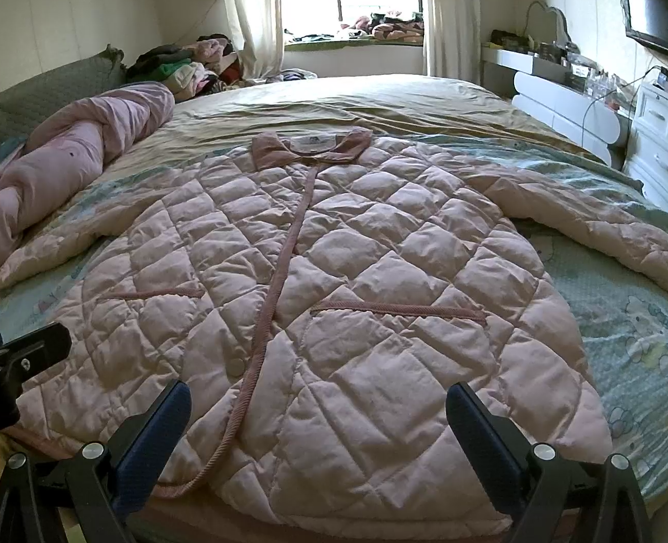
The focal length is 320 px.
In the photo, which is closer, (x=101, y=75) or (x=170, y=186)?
(x=170, y=186)

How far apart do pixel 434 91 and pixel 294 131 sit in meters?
0.732

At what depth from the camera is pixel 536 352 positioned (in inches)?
6.72

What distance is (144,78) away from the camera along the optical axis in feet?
4.820

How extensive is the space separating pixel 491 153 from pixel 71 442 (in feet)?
2.450

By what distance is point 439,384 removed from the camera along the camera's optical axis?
0.540 ft

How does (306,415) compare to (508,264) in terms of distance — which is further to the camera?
(508,264)

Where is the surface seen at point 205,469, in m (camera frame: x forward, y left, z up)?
(0.139, 0.071, -0.109)

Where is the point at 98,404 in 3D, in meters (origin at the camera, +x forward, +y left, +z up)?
(0.170, 0.176, -0.096)

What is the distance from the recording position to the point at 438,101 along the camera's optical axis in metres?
0.924

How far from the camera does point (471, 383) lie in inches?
6.38

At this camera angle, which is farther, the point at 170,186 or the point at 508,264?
the point at 170,186

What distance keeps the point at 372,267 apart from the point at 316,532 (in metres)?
0.195

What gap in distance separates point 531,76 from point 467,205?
2087 millimetres

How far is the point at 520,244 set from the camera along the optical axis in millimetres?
259

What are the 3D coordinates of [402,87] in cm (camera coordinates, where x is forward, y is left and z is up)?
(113.8, -29.1, 77.5)

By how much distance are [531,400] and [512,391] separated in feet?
0.046

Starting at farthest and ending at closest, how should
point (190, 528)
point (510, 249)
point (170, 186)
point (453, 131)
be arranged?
point (453, 131) → point (170, 186) → point (510, 249) → point (190, 528)

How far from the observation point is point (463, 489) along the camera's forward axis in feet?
0.394

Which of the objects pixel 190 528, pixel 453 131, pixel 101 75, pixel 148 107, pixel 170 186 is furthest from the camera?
pixel 101 75

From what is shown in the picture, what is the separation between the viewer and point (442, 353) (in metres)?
0.181

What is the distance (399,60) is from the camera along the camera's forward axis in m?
2.269

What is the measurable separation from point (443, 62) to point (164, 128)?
225.7 cm
